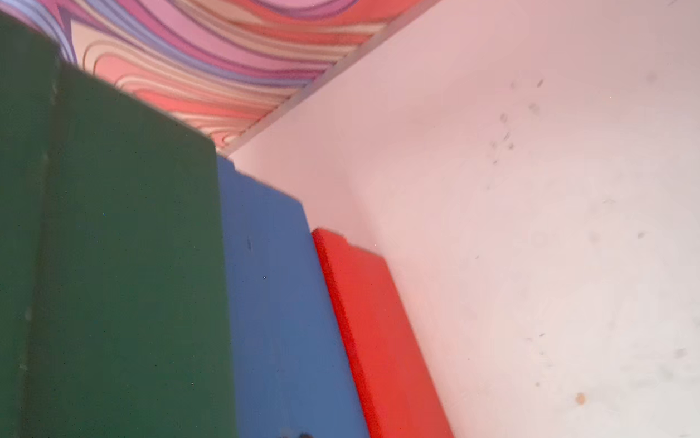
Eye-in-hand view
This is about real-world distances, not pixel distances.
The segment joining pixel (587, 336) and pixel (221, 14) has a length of 46.6cm.
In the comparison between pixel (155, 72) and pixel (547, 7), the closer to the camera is pixel (547, 7).
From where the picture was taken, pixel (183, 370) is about 13.4cm away.
